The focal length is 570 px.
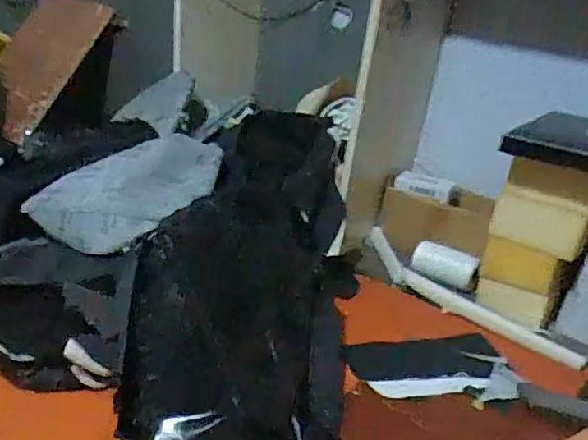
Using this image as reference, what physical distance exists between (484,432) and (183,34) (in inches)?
36.57

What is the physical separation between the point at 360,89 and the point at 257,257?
1.691 ft

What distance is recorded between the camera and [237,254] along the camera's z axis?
37.12 inches

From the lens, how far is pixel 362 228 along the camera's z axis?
129.5cm

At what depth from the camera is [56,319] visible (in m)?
0.805

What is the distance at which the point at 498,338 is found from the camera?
1024mm

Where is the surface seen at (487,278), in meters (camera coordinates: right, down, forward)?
(0.363, 0.115, 1.098)

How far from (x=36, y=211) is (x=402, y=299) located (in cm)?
70.7

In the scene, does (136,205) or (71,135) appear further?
(71,135)

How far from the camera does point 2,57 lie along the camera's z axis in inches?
67.08

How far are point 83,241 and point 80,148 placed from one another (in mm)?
431

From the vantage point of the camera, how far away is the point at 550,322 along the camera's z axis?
103.7 cm

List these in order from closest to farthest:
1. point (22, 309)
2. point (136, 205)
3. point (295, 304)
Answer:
1. point (22, 309)
2. point (295, 304)
3. point (136, 205)

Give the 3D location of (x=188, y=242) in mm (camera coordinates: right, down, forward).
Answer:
(-173, 39, 918)

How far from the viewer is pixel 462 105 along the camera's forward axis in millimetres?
1494

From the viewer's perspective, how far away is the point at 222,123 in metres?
1.276

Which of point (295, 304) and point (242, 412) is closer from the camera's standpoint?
point (242, 412)

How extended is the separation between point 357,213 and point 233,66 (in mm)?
434

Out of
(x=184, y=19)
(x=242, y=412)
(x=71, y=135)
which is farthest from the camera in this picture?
(x=71, y=135)

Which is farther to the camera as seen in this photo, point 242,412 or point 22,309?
point 22,309

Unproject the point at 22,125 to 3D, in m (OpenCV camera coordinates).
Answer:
(-0.614, -0.210, 1.285)

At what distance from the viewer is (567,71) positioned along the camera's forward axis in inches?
54.86

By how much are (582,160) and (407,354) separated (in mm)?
413
